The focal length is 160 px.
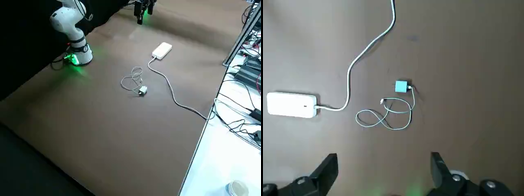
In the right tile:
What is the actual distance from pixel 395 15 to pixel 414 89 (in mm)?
282

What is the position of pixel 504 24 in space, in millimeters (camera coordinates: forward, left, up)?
(568, -401, 268)

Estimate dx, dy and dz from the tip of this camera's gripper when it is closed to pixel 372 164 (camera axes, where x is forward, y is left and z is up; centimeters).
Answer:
(52.3, 8.4, -23.0)

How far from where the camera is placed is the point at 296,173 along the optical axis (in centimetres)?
69.4

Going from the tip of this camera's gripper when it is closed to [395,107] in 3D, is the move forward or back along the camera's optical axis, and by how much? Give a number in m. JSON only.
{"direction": "forward", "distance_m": 0.477}

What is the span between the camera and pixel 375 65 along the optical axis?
0.61m

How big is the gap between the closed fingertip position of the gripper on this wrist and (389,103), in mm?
477

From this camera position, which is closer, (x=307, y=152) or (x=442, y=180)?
(x=442, y=180)

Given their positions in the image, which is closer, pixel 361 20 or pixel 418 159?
pixel 361 20

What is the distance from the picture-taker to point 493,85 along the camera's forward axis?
0.61m

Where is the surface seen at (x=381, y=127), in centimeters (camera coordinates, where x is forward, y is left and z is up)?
(64.8, 5.3, -11.7)

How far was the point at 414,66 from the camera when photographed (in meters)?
0.60

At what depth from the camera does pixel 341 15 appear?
57.6cm

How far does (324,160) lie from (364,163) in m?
0.60

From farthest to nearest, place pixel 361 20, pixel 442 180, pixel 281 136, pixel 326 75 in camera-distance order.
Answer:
pixel 281 136
pixel 326 75
pixel 361 20
pixel 442 180

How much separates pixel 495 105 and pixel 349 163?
0.65 metres

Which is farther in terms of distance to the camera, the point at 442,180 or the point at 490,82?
the point at 490,82

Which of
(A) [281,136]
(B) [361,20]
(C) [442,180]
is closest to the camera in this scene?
(C) [442,180]

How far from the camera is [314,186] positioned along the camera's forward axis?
99 millimetres

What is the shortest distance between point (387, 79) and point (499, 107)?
1.501 ft

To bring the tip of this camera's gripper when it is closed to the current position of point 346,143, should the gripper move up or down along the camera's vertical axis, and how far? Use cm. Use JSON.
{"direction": "down", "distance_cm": 13.4}

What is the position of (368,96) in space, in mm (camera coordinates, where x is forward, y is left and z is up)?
(628, 103, 7)

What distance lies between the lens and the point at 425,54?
594 mm

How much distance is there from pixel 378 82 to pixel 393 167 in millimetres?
365

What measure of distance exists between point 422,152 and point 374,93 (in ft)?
1.04

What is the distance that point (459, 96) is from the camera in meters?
0.62

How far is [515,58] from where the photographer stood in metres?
0.59
